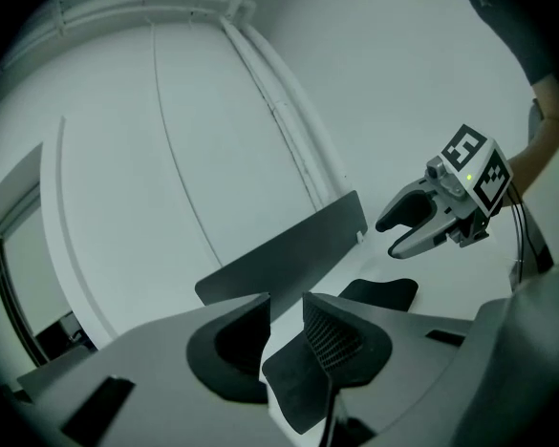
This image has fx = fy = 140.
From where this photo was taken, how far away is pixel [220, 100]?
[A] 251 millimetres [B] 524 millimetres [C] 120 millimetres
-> [B] 524 millimetres
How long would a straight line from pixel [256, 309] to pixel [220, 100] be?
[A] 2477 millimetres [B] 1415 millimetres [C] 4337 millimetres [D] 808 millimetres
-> [D] 808 millimetres
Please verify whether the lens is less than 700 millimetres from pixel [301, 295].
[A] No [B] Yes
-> [B] Yes
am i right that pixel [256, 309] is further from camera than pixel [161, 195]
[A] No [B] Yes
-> [A] No
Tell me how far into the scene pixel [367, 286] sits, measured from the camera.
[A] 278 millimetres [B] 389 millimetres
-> [B] 389 millimetres
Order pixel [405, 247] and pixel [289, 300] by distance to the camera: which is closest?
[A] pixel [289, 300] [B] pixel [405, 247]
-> [B] pixel [405, 247]
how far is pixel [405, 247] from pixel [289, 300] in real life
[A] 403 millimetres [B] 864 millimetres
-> [A] 403 millimetres
